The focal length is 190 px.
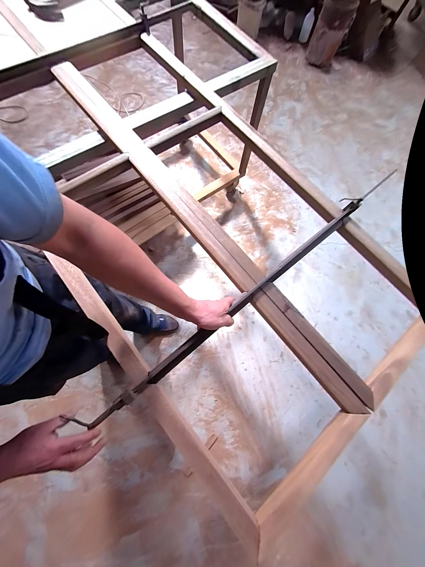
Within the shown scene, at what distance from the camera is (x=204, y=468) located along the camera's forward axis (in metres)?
0.364

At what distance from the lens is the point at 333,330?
119.4 centimetres

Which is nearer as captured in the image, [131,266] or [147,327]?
[131,266]

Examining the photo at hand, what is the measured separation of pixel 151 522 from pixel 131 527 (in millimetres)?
92

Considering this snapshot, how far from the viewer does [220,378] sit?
1.092m

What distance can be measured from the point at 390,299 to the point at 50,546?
2212mm

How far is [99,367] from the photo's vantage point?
1066mm

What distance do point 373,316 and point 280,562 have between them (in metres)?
1.357

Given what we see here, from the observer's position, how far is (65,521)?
91.1cm

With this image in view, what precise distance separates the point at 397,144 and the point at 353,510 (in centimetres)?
263.7

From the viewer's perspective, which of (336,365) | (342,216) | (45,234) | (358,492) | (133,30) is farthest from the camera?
(358,492)

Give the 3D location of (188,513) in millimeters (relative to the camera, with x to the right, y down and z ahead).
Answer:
(-118, 1120, 926)

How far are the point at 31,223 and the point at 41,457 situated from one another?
0.389 m

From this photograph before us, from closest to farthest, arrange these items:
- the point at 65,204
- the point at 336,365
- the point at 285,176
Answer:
the point at 65,204
the point at 336,365
the point at 285,176

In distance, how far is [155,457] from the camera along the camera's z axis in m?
0.952

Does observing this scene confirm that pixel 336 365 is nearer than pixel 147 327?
Yes

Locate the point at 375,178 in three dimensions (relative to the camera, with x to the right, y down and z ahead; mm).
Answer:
(1306, -842, 1525)

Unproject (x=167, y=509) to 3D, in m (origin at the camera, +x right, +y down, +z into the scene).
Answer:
(-0.218, 1.104, 0.927)

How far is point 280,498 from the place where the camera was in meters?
0.365

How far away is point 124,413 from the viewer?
3.356 feet

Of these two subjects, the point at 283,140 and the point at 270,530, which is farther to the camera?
the point at 283,140

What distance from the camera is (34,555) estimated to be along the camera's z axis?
0.851 meters

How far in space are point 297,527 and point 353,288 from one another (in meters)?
1.312
